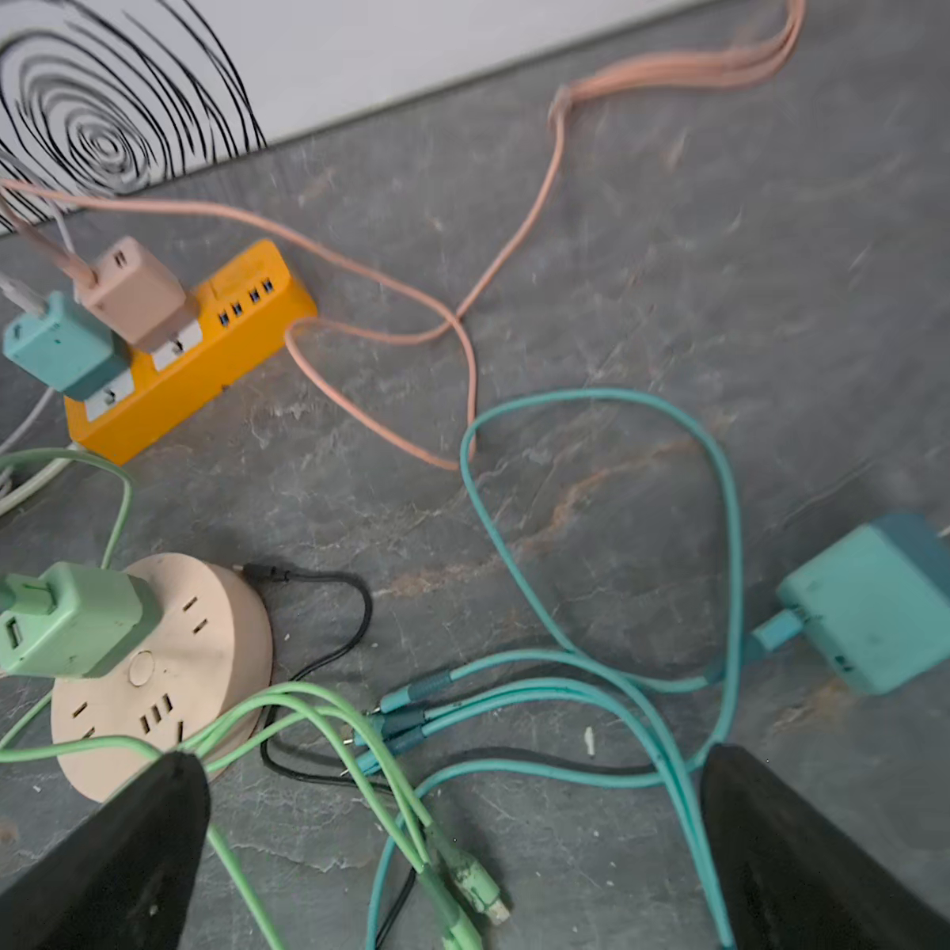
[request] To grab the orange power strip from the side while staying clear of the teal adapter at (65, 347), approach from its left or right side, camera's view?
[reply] right
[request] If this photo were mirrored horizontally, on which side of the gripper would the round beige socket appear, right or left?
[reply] right
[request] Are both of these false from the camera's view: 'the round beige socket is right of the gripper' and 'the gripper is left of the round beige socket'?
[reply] yes
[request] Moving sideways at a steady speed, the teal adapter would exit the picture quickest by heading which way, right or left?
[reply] left
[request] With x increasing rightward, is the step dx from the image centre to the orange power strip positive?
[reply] no
